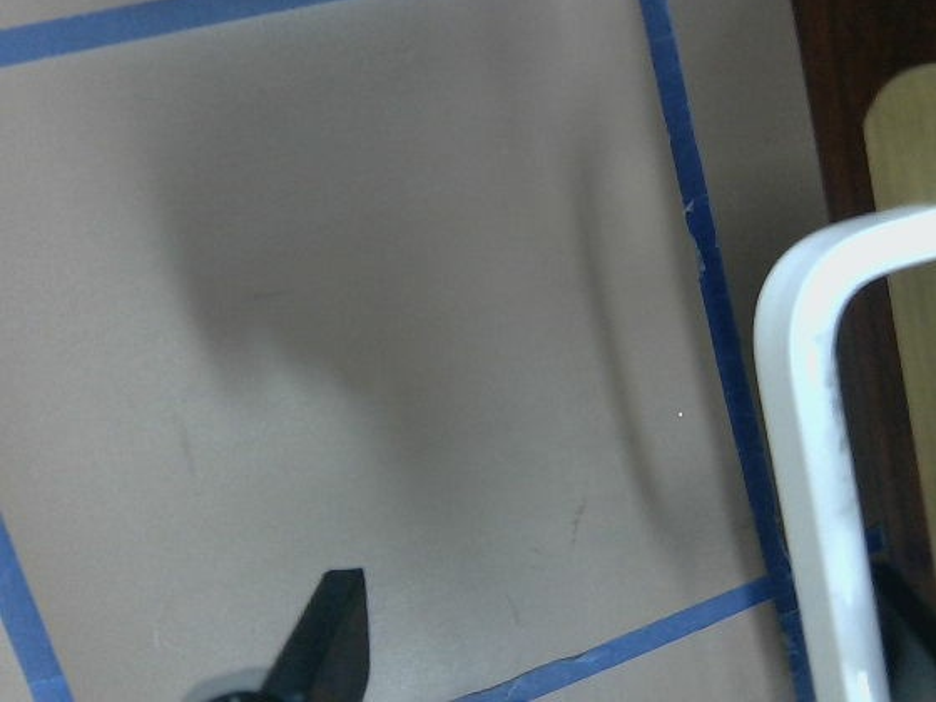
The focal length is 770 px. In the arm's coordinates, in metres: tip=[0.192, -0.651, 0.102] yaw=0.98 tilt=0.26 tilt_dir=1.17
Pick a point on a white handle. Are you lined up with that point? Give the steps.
White handle: pixel (819, 435)
Spot straight below the gripper: (500, 455)
Gap right in the picture ≈ 0.032 m
Gap up in the picture ≈ 0.035 m
Picture right, in the arm's axes = (cos(yaw), sin(yaw)) = (cos(0.98), sin(0.98)) = (0.557, 0.830)
Picture up, in the arm's axes = (-sin(yaw), cos(yaw)) = (-0.830, 0.557)
Move = gap right × picture right + gap up × picture up = 0.032 × (0.557, 0.830) + 0.035 × (-0.830, 0.557) = (-0.011, 0.046) m
Goal = tip + move = (0.192, -0.651) + (-0.011, 0.046) = (0.181, -0.605) m
Length of the move = √((-0.011)² + 0.046²) = 0.047 m
Lined up (within 0.02 m)? 0.047 ≥ 0.02, so no
